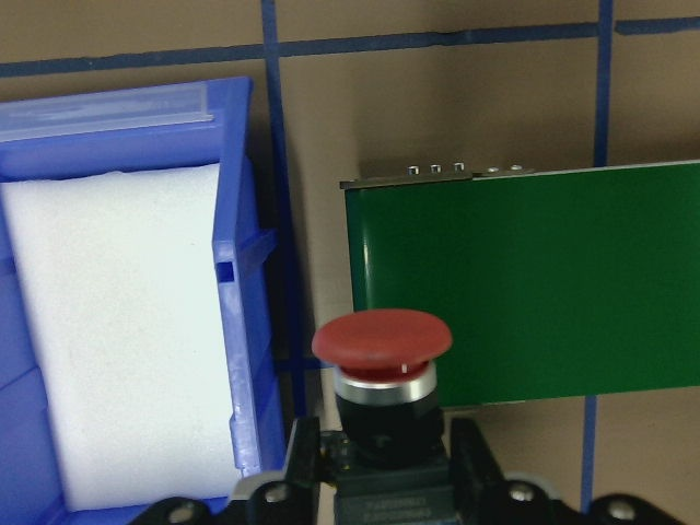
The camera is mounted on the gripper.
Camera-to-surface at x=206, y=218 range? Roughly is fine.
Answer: 0.37 meters
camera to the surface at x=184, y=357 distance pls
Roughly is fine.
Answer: 0.39 meters
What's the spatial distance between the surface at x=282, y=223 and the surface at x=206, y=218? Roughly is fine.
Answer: 0.06 meters
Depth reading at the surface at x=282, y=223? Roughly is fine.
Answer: 0.38 meters
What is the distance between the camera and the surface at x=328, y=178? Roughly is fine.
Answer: 0.37 meters
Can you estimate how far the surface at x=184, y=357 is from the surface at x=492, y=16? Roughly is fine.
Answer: 0.34 meters
